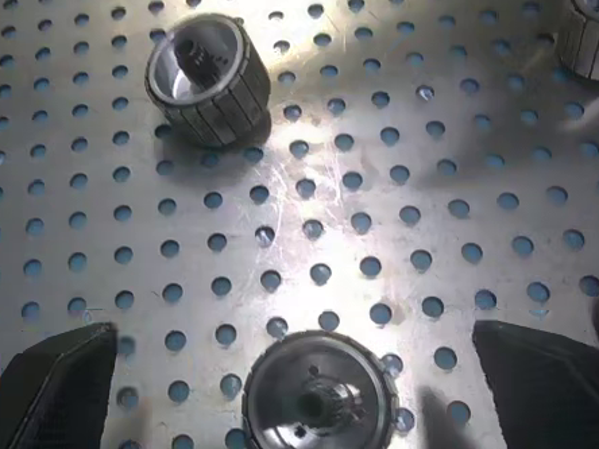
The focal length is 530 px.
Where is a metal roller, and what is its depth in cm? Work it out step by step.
Position in the image: (207, 76)
Edges: (175, 26), (240, 138)
Span in pixels = sqrt((240 - 175)^2 + (138 - 26)^2) = 129 px
Real span: about 4.1 cm
Depth = focal length * real span / span in pixels = 530 * 4.1 / 129 = 16.8 cm
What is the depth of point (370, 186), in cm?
16.5
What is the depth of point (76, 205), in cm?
17.8
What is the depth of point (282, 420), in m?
0.125
